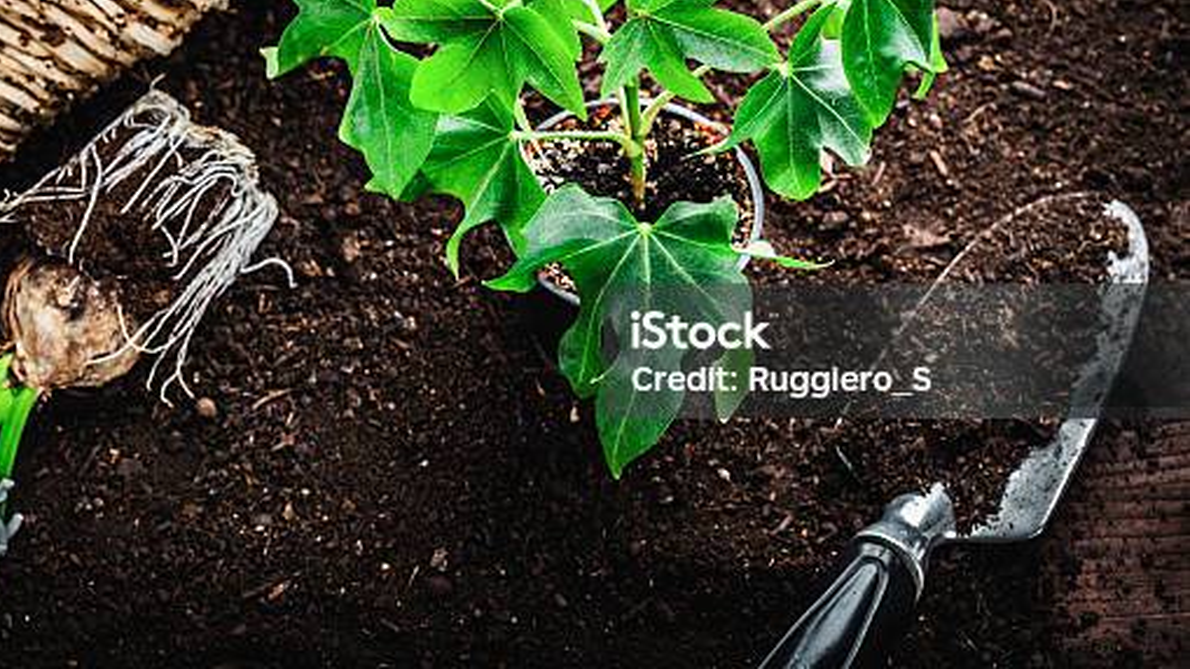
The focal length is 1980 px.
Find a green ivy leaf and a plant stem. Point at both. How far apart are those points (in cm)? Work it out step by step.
Green ivy leaf: pixel (627, 286), depth ≈ 67.5 cm
Plant stem: pixel (5, 471), depth ≈ 82.9 cm
Difference in the image plane ≈ 26.2 cm
Depth difference = 82.9 − 67.5 = 15.4 cm
Total distance = √(difference in the image plane² + depth difference²) = √(26.2² + 15.4²) = 30.4 cm
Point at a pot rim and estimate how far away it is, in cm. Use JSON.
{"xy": [697, 122], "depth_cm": 82.3}
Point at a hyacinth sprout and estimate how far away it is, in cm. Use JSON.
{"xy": [57, 335], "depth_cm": 83.0}
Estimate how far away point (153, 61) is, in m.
0.905
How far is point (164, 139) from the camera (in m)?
0.854
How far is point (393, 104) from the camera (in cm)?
67.8
